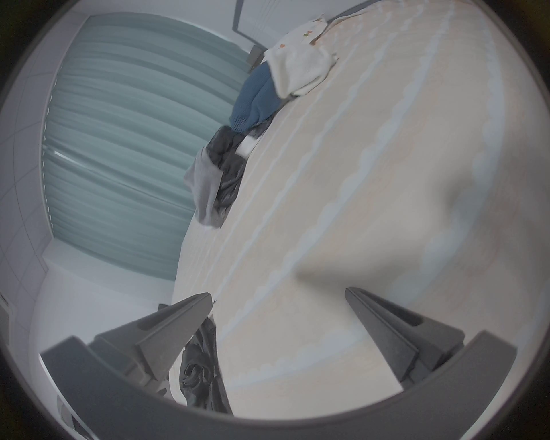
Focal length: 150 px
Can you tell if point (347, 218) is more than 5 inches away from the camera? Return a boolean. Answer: false
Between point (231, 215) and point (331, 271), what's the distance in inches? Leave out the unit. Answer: 10.3
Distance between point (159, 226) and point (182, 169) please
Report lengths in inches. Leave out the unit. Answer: 32.1
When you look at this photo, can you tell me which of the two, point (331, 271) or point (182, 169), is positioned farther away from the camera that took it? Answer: point (182, 169)
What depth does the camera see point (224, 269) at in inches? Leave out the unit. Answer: 10.1
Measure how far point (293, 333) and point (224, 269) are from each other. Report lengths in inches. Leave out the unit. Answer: 7.4
